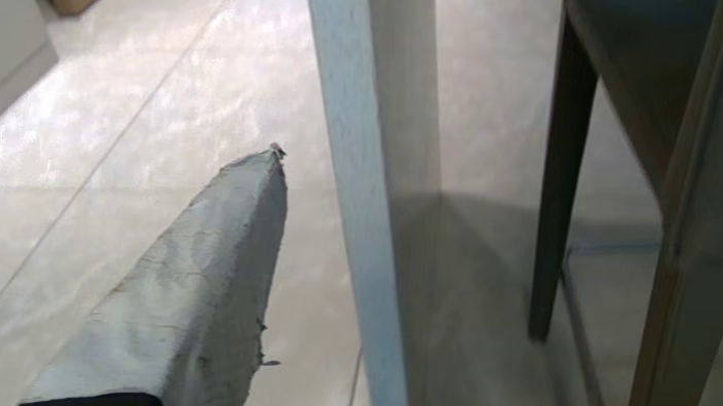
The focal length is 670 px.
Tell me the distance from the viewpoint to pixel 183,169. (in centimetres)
~142.1 cm
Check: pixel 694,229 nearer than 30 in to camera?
Yep
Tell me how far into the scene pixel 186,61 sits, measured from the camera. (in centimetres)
~181.3 cm
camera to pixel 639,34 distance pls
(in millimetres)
~512 mm
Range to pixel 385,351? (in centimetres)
~66.3 cm
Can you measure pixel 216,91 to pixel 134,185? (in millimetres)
~386 mm
